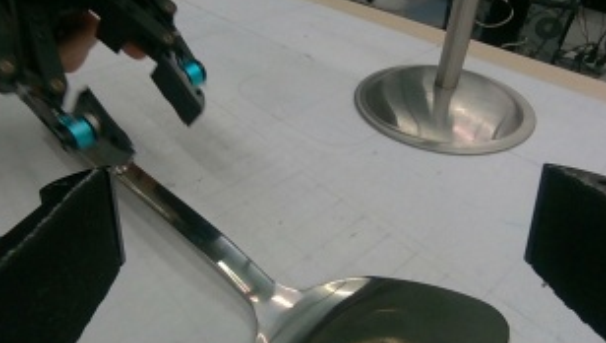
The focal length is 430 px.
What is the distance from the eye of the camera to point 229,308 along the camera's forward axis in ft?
0.70

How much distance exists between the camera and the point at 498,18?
151.3 cm

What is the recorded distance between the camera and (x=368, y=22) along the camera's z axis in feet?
1.74

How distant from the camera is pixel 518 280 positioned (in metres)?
0.23

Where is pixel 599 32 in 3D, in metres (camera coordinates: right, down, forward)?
(1.461, -0.687, 2.180)

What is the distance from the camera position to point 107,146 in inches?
8.21

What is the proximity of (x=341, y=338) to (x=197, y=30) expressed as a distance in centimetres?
42.3

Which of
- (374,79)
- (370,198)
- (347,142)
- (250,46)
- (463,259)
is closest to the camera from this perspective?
(463,259)

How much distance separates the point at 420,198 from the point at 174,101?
0.17 m

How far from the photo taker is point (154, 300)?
8.47 inches

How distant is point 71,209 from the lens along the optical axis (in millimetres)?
63

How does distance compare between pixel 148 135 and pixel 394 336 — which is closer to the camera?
pixel 394 336

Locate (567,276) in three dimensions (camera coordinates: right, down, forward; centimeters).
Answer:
(5.1, 2.0, 8.5)

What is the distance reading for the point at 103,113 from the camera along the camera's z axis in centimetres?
20.8

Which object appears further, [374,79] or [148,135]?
[374,79]

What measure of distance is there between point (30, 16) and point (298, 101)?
0.22 meters

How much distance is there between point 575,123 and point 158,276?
1.098 ft
